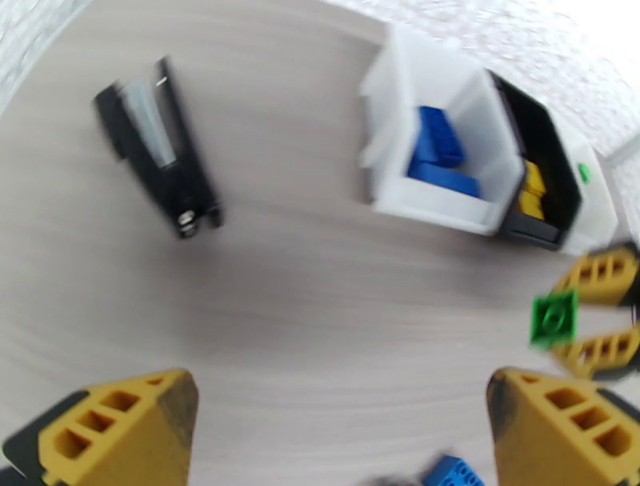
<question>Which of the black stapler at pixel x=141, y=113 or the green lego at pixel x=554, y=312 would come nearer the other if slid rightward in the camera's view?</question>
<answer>the black stapler</answer>
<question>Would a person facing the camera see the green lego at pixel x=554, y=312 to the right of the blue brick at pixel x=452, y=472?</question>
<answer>no</answer>
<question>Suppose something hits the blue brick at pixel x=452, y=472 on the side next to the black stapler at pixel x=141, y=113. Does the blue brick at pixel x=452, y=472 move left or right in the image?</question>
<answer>right</answer>
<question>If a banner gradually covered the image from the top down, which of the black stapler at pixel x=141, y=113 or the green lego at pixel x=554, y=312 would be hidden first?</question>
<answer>the black stapler</answer>
